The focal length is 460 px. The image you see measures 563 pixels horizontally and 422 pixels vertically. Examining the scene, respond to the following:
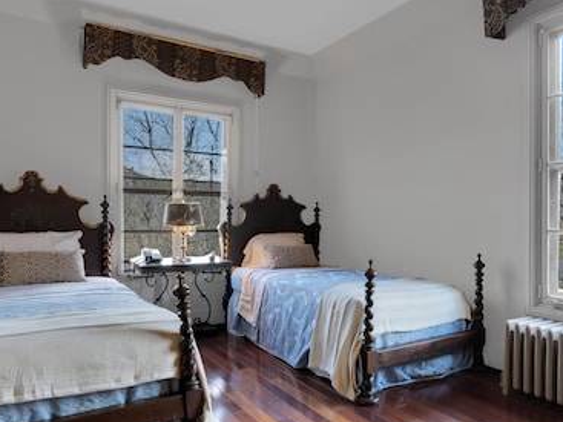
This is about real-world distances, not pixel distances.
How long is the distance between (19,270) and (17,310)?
1.12 m

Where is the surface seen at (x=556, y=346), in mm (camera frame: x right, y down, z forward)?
(1648, 809, 2536)

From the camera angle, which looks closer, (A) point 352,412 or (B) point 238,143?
(A) point 352,412

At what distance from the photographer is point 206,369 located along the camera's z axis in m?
3.51

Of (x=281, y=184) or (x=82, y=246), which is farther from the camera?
(x=281, y=184)

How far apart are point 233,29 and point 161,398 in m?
3.78

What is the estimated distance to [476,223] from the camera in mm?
3447

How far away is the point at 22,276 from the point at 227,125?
2.48 m

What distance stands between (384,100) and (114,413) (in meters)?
3.59

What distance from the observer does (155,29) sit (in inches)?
183

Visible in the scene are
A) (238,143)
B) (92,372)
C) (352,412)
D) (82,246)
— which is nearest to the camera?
(92,372)

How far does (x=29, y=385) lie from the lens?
1.94 meters

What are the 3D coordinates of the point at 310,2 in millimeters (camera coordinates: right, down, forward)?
(284, -1875, 4170)

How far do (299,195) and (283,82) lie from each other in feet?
4.38

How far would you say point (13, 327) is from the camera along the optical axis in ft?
7.18

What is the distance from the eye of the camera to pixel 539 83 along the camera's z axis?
305cm

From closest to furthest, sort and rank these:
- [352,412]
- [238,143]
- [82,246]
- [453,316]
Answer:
[352,412]
[453,316]
[82,246]
[238,143]

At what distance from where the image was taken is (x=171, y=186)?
4.81 meters

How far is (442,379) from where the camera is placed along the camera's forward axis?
3.12m

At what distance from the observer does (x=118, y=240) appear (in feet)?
14.9

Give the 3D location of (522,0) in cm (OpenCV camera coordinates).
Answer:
(162, -141, 295)

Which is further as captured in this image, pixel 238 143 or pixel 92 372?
pixel 238 143

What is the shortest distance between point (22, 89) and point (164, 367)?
3.16 m
